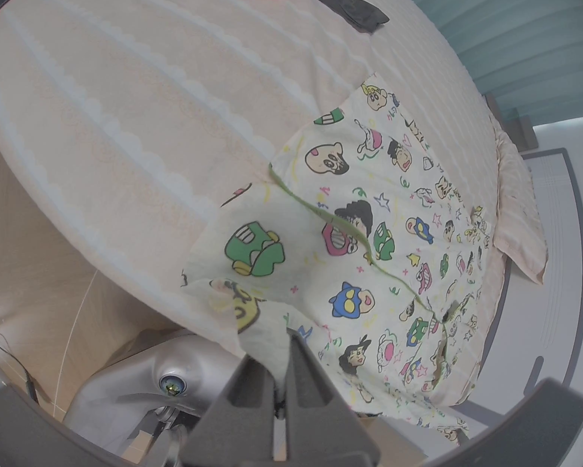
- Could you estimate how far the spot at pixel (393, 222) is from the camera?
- 22.3 cm.
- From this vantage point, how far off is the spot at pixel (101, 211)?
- 11.1 cm.
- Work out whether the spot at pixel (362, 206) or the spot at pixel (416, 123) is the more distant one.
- The spot at pixel (416, 123).
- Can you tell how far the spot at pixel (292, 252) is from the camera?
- 17.0 cm.
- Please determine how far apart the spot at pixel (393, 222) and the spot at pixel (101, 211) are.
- 29.7 cm.
